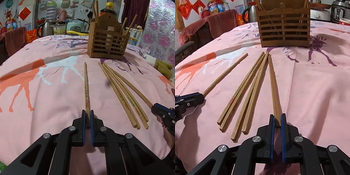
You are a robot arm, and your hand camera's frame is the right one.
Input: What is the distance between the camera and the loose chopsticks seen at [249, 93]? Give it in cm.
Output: 17.5 cm
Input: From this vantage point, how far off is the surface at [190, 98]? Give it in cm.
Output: 16.2 cm
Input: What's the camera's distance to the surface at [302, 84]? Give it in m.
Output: 0.167 m
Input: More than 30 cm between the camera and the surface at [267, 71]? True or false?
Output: False
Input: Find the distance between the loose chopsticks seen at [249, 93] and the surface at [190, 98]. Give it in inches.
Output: 4.2 in
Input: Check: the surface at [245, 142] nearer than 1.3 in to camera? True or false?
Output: False
